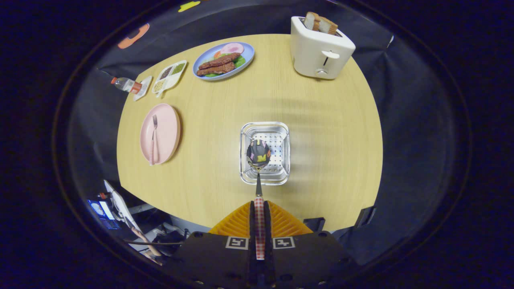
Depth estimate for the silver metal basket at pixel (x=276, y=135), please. About 11.2 inches
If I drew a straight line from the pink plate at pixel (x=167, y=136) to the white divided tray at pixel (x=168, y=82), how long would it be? About 9.6 inches
